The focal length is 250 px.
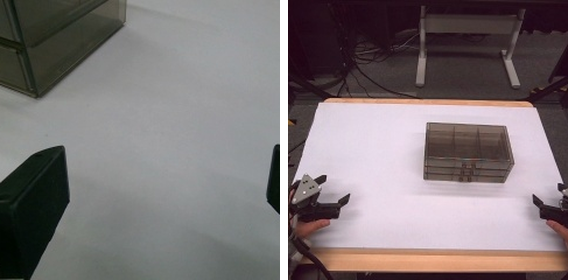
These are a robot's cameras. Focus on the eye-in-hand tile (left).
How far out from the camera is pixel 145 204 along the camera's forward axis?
0.411 ft

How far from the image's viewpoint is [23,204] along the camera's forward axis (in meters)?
0.06

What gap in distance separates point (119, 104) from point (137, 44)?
0.274 feet

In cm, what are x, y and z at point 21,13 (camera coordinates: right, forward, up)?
(-6.1, 13.1, 6.5)

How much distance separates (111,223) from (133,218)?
0.42 inches

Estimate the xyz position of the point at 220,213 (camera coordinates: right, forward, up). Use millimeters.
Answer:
(40, 125, -37)

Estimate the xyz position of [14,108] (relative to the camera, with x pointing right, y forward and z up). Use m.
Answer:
(-0.080, 0.163, 0.020)

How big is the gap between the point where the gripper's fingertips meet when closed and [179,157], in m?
0.04

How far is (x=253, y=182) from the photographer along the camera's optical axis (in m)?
0.14

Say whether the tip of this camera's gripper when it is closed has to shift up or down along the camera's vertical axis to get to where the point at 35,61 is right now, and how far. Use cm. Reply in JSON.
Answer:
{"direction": "up", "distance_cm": 5.4}

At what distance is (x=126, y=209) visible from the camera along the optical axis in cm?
12.3

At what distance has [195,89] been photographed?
0.19 metres

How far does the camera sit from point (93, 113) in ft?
0.54

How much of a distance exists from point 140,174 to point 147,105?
5.6 centimetres

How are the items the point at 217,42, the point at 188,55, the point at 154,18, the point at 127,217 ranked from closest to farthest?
the point at 127,217
the point at 188,55
the point at 217,42
the point at 154,18

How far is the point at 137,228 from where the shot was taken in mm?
118

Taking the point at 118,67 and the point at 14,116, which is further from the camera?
the point at 118,67

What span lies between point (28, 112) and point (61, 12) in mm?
66

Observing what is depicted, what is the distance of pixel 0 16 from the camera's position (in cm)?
13.5

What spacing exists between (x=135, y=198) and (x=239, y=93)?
0.12m

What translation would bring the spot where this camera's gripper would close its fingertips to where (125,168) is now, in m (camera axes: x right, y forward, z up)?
(-0.019, 0.026, -0.009)

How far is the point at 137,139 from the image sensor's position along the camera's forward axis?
0.15 metres

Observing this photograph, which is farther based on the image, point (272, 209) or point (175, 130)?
point (175, 130)

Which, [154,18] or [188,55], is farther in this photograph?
[154,18]

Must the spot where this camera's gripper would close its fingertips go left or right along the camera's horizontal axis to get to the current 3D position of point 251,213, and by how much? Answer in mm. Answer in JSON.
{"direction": "right", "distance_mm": 45}

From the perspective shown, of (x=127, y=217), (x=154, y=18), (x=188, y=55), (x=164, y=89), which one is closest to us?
(x=127, y=217)
